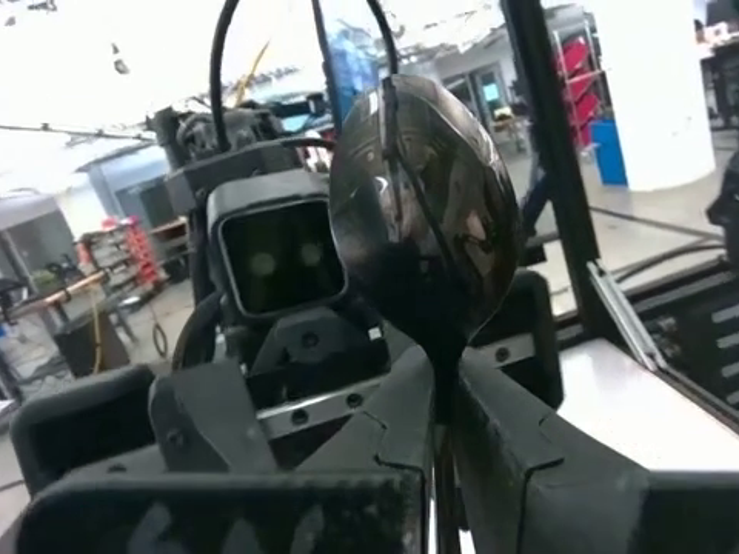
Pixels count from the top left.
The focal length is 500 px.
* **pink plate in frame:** NO
* **3D dist point (414, 86) to the dark spoon at (422, 200):** 2cm
